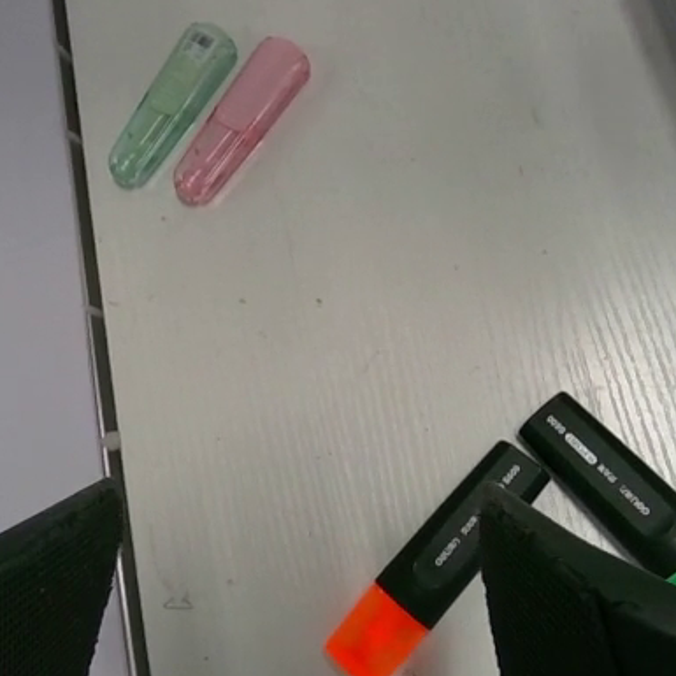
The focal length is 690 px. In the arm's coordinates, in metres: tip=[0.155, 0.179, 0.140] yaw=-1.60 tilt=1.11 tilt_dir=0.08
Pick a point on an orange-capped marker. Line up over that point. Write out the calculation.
Orange-capped marker: at (422, 582)
Going straight down, the gripper lands at: (382, 531)
Offset right in the picture ≈ 0.017 m
Offset up in the picture ≈ -0.019 m
Picture right, in the arm's axes = (cos(yaw), sin(yaw)) = (cos(-1.60), sin(-1.60)) = (-0.029, -1.000)
Picture up, in the arm's axes = (-sin(yaw), cos(yaw)) = (1.000, -0.029)
Move = offset right × picture right + offset up × picture up = 0.017 × (-0.029, -1.000) + (-0.019) × (1.000, -0.029) = (-0.019, -0.016) m
Goal = tip + move = (0.155, 0.179) + (-0.019, -0.016) = (0.136, 0.163) m
Distance to move = √((-0.019)² + (-0.016)²) = 0.025 m
Lined up before moving (within 0.02 m)? 0.025 ≥ 0.02, so no
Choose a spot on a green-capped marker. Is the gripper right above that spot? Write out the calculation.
Green-capped marker: at (199, 64)
Going straight down, the gripper lands at: (382, 531)
Offset right in the picture ≈ -0.082 m
Offset up in the picture ≈ 0.215 m
Picture right, in the arm's axes = (cos(yaw), sin(yaw)) = (cos(-1.60), sin(-1.60)) = (-0.029, -1.000)
Picture up, in the arm's axes = (-sin(yaw), cos(yaw)) = (1.000, -0.029)
Move = offset right × picture right + offset up × picture up = -0.082 × (-0.029, -1.000) + 0.215 × (1.000, -0.029) = (0.217, 0.076) m
Goal = tip + move = (0.155, 0.179) + (0.217, 0.076) = (0.372, 0.255) m
Distance to move = √(0.217² + 0.076²) = 0.230 m
Lined up (within 0.02 m)? 0.230 ≥ 0.02, so no
